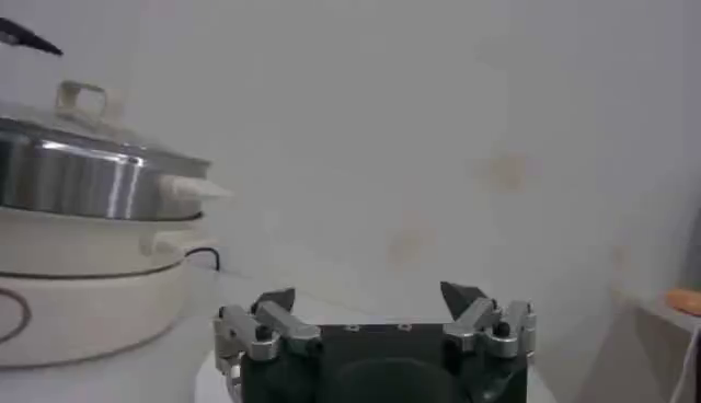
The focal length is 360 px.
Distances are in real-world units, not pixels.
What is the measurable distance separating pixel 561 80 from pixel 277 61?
52.3 centimetres

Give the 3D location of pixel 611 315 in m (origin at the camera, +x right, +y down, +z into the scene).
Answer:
(0.443, 0.187, 0.604)

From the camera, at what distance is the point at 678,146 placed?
22.84 inches

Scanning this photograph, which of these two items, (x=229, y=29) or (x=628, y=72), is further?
(x=229, y=29)

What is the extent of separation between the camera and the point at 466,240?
2.119 ft

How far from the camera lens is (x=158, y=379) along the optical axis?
35.4 centimetres

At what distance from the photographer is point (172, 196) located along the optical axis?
37.8cm

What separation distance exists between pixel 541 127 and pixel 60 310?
706mm

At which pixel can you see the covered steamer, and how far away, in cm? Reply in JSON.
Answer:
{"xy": [76, 175], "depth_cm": 31.5}

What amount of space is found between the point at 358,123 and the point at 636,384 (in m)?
0.66

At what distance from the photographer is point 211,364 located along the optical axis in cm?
35.5

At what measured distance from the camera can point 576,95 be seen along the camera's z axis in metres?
0.61

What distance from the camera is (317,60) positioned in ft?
2.27

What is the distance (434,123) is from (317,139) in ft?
0.73

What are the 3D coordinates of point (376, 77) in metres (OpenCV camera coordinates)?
(0.043, -0.243, 0.670)

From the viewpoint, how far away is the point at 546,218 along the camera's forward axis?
24.43 inches

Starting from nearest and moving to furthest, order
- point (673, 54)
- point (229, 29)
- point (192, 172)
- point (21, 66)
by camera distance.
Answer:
point (192, 172) < point (673, 54) < point (229, 29) < point (21, 66)

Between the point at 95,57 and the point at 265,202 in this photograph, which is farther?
the point at 95,57
